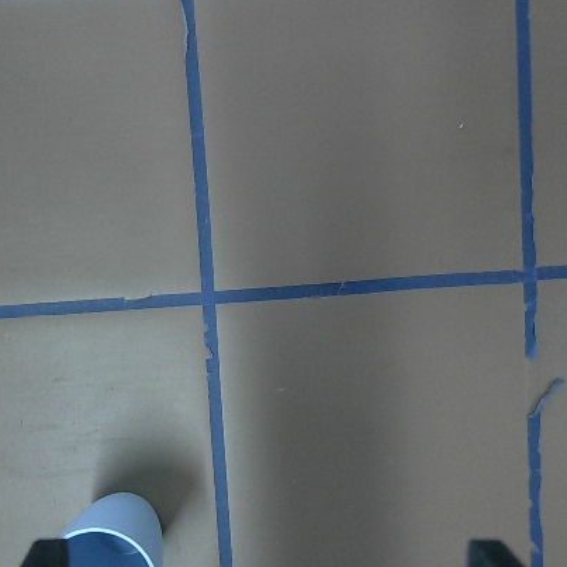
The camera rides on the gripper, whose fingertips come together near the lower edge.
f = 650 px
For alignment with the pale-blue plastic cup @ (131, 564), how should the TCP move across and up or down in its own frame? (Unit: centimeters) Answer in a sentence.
To center the pale-blue plastic cup @ (131, 564) on the tool axis, the gripper moves 7.5 centimeters to the left and 16.7 centimeters down.

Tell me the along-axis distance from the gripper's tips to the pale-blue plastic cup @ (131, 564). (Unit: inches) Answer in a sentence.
Ignoring sideways offset, the pale-blue plastic cup @ (131, 564) is ahead of the fingertips along the gripper's pointing direction by 13.0 inches.

